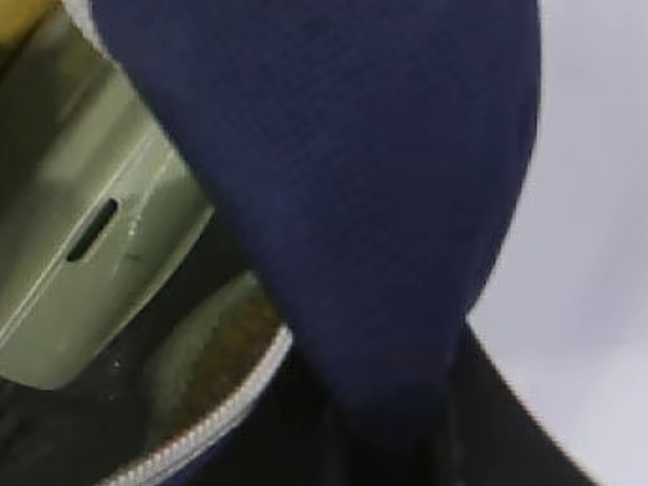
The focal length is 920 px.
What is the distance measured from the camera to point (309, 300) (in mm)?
96

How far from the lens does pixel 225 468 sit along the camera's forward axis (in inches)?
3.18

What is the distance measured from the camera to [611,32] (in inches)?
13.31

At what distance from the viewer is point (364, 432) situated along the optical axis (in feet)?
0.32

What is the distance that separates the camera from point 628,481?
34.5 centimetres

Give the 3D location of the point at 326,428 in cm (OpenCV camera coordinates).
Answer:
(0.0, 1.7, 8.7)

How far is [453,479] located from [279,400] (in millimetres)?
20

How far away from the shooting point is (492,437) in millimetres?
84

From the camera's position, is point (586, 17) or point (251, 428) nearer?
point (251, 428)

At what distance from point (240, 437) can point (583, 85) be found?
0.933 ft

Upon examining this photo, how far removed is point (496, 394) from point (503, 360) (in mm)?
257

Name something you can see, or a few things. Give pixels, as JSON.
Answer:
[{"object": "lunch box", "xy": [66, 253]}]

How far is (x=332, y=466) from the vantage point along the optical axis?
0.269 feet

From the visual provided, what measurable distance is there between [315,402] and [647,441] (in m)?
0.29

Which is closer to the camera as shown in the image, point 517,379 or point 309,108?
point 309,108

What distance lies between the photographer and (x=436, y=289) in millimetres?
96

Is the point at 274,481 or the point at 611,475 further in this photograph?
the point at 611,475

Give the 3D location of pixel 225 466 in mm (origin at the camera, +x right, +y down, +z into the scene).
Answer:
(-8, 19, 81)
